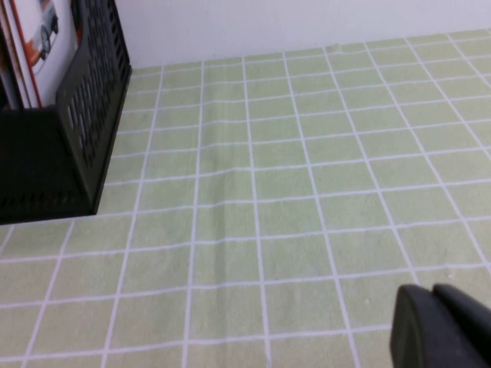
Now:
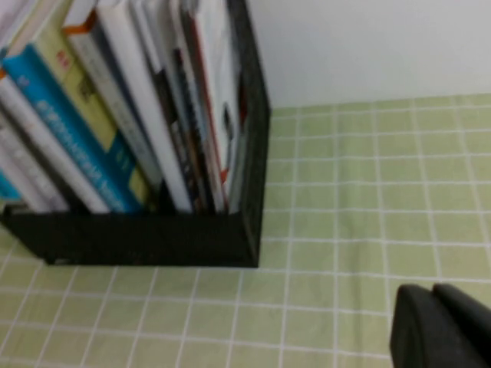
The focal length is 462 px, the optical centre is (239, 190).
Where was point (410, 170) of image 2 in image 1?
[282, 106]
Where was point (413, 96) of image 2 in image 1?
[285, 47]
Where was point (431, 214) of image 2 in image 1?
[304, 140]
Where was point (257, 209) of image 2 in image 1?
[96, 144]
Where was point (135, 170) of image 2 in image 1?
out of view
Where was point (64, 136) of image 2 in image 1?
out of view
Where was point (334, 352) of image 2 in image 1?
[187, 290]
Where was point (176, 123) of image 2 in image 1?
out of view
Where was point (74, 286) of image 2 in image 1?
out of view
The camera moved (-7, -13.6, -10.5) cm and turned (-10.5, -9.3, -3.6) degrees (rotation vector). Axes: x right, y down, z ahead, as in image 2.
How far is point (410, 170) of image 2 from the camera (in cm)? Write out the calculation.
Same point in image 1: (282, 106)
Lens distortion: small
Corrected for the turn = (282, 106) rotated by (10.5, 9.3, 3.6) degrees = (373, 16)
Shift in y = 16 − 170 = -154 px
Pixels from centre = 16 − 190 = -174 px
Depth = (focal length × move down − pixels from centre × move ahead) ÷ shift = (462 × (-13.6) − (-174) × (-10.5)) ÷ (-154) = (-6283.2 − 1827) ÷ (-154) = -8110.2 ÷ (-154) = 52.7 cm
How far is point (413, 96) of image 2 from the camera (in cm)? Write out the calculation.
Same point in image 1: (285, 47)
Lens distortion: small
Corrected for the turn = (285, 47) rotated by (10.5, 9.3, 3.6) degrees = (383, -53)
Shift in y = -53 − 96 = -149 px
Pixels from centre = -53 − 190 = -243 px
Depth = (focal length × move down − pixels from centre × move ahead) ÷ shift = (462 × (-13.6) − (-243) × (-10.5)) ÷ (-149) = (-6283.2 − 2551.5) ÷ (-149) = -8834.7 ÷ (-149) = 59.3 cm
